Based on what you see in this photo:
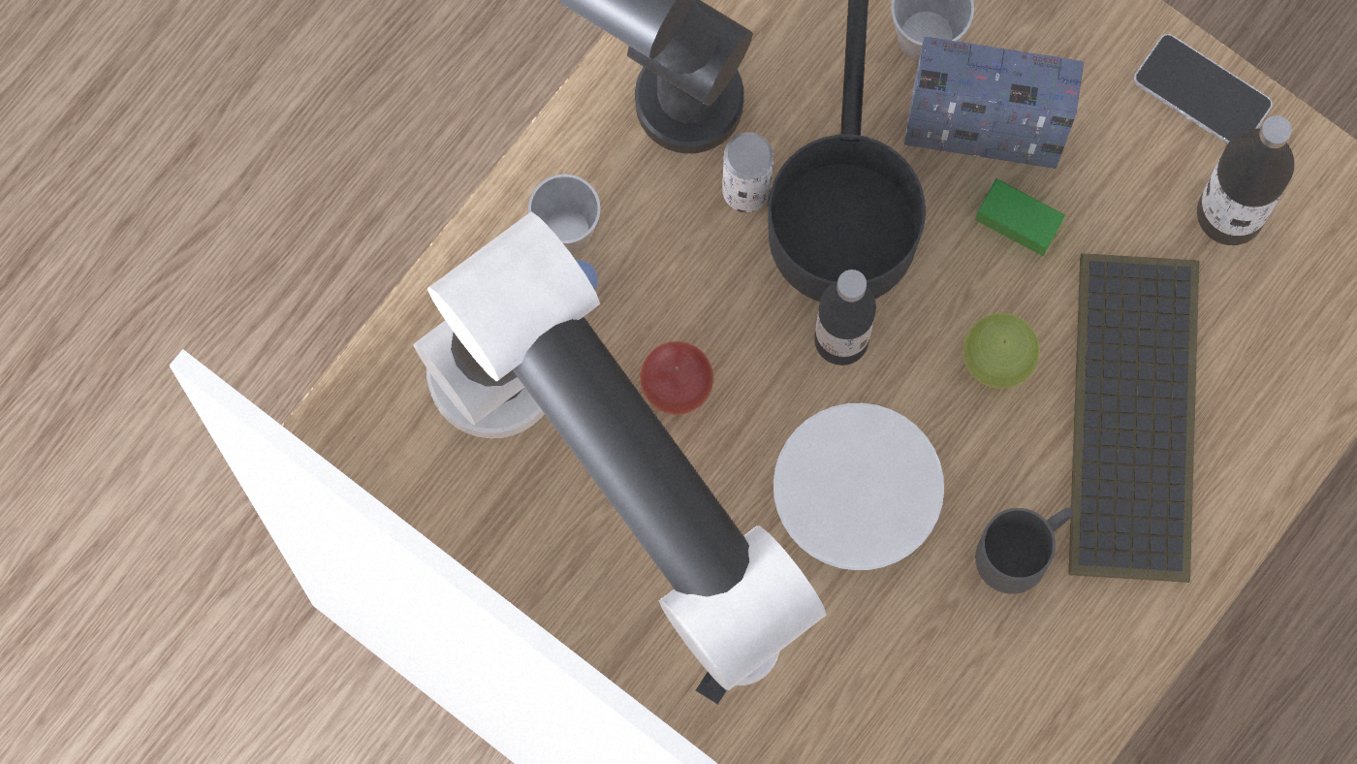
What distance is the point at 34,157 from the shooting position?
473.9 centimetres

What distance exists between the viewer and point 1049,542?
3.681 m

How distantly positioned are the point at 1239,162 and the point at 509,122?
140.6 cm

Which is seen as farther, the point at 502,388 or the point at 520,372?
the point at 502,388

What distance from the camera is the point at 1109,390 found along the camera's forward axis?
12.334ft

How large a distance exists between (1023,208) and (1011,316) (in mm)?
133

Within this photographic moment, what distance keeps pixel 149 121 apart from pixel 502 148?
48.7cm

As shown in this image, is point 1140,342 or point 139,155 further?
point 139,155

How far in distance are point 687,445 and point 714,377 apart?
0.268 ft

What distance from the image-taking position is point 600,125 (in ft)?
12.623

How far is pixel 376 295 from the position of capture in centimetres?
469.4

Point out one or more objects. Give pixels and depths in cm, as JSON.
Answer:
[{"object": "keyboard", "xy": [1134, 418], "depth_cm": 375.5}, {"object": "mug", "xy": [1018, 549], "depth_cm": 373.1}]

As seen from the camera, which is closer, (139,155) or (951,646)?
(951,646)

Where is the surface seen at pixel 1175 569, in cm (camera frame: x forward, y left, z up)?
(371.3, -53.4, -20.1)

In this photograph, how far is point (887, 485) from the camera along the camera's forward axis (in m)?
3.748

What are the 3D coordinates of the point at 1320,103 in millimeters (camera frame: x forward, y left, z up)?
(4758, -884, 384)

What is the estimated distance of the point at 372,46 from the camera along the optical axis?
4777mm

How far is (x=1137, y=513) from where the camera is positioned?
3727 millimetres
